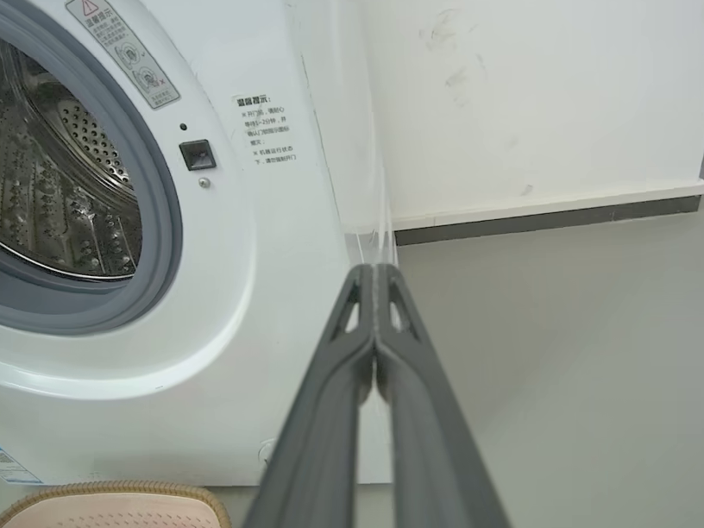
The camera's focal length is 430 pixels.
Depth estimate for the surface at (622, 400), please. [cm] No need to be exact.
Approximately 60 cm.
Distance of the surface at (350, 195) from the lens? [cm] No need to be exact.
Approximately 38 cm.
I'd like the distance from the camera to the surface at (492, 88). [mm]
Approximately 818 mm.
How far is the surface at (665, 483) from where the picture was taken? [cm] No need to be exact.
Approximately 49 cm.
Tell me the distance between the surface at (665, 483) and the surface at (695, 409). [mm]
Approximately 132 mm.
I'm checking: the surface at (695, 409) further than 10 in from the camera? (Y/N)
Y.
